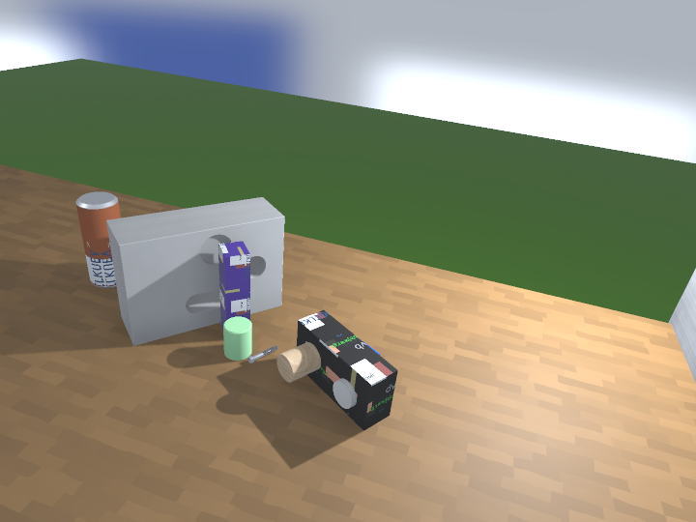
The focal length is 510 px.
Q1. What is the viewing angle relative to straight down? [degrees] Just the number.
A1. 60

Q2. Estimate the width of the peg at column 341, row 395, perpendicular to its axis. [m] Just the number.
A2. 0.03

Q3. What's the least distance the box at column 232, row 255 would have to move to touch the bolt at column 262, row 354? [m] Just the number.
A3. 0.04

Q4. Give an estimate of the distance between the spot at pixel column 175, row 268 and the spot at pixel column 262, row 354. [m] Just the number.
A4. 0.15

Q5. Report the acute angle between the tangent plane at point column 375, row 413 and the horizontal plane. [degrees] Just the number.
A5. 90

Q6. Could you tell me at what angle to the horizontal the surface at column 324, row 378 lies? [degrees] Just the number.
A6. 90

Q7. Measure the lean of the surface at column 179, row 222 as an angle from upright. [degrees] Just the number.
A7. 90

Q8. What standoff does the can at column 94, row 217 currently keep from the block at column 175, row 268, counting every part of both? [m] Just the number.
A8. 0.07

